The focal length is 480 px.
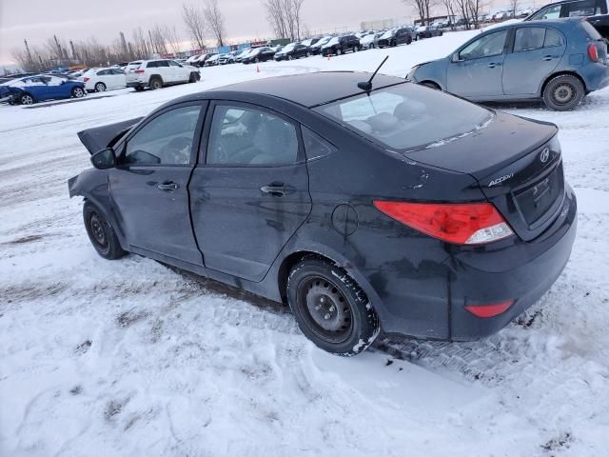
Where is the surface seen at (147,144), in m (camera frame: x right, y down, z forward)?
(-1.30, -0.70, 3.97)

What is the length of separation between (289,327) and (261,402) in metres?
0.75

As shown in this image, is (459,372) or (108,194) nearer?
(459,372)

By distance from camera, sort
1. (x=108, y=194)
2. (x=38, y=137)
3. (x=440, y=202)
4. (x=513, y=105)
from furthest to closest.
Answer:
(x=38, y=137) > (x=513, y=105) > (x=108, y=194) > (x=440, y=202)

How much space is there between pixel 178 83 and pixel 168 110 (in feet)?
86.4

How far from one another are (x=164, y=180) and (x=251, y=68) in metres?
34.7

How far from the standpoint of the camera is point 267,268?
3.15 metres

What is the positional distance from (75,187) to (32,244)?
1.36 m

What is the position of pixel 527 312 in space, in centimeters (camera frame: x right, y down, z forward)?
(149, 56, 319)

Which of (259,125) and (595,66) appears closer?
(259,125)

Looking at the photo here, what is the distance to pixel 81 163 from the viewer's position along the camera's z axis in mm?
9820

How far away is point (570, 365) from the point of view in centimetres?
269

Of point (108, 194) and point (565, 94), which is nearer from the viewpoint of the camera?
point (108, 194)

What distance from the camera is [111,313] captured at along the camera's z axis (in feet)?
12.7

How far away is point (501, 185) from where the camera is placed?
7.65 ft

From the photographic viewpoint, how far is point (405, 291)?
8.21 feet

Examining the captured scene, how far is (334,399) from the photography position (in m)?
2.69

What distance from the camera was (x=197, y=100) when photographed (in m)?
3.53

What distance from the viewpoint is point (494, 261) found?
2303 millimetres

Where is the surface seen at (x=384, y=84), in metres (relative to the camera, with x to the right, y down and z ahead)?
(0.59, -1.06, 3.52)

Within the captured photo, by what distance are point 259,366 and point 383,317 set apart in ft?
2.94

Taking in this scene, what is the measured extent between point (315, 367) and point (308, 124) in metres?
1.49

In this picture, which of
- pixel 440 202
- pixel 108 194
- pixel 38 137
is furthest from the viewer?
pixel 38 137
